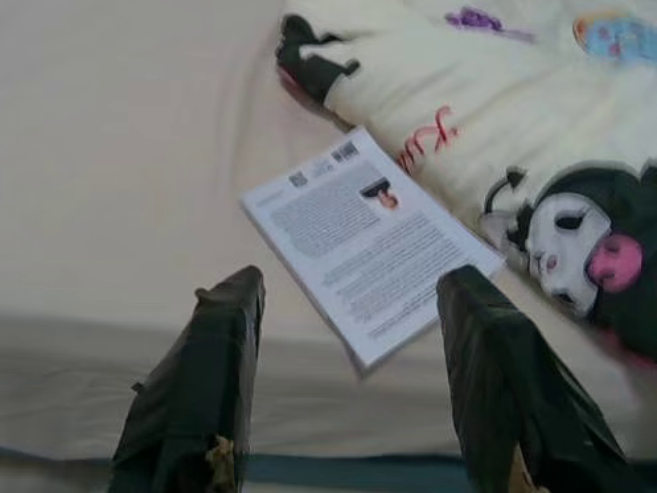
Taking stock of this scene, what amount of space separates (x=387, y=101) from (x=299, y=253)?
17.6cm

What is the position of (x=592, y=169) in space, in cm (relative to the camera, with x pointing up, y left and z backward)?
(6.2, -21.2, -44.3)

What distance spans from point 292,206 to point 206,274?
104mm

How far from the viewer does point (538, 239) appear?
1.487 ft

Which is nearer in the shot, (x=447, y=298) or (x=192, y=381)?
(x=192, y=381)

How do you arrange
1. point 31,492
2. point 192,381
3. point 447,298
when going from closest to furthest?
1. point 192,381
2. point 447,298
3. point 31,492

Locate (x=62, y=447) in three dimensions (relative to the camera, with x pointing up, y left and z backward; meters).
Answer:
(-0.225, 0.299, -0.595)

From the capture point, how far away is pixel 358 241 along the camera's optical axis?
47.9 cm

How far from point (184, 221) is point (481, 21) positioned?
450 mm

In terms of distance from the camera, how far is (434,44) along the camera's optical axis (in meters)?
0.52

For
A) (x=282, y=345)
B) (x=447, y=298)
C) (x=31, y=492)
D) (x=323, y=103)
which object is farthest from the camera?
(x=31, y=492)

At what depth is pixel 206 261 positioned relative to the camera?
0.46 meters

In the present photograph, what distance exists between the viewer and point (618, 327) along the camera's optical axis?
0.42 metres

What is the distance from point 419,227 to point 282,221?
0.12m

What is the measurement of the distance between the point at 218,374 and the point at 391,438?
0.47m

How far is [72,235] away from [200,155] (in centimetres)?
14.6

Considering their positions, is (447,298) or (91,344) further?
(91,344)

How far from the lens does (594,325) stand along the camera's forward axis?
448 millimetres

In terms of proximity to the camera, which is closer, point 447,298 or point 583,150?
point 447,298

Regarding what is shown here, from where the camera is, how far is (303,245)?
0.47m

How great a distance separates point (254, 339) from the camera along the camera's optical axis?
0.09 m

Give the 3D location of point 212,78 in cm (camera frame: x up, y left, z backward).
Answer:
(19.7, 13.7, -61.6)

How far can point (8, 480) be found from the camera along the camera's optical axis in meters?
0.79
